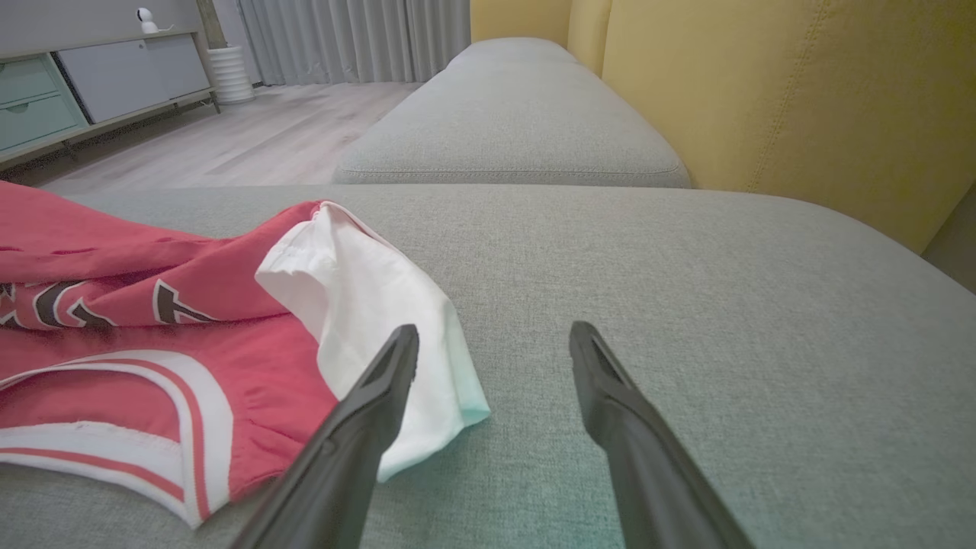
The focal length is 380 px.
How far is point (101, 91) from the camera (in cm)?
172.6
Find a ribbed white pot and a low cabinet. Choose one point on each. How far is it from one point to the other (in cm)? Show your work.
Ribbed white pot: at (228, 75), depth ≈ 262.8 cm
Low cabinet: at (99, 84), depth ≈ 171.2 cm
Offset in the image plane ≈ 58.1 cm
Depth offset = 262.8 - 171.2 = 91.6 cm
Distance = √(offset in the image plane² + depth offset²) = √(58.1² + 91.6²) = 108.5 cm
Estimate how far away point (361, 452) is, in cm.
7.1
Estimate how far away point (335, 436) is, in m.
0.071
